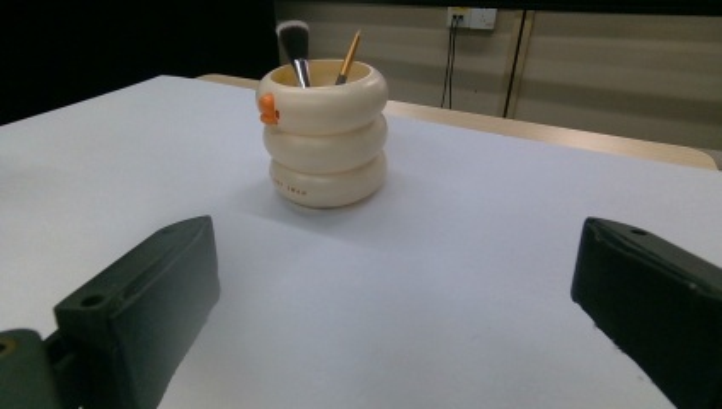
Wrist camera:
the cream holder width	9.4 cm
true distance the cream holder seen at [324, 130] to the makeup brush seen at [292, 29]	10.0 cm
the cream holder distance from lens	26.2 cm
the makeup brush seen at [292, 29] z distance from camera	29.7 cm
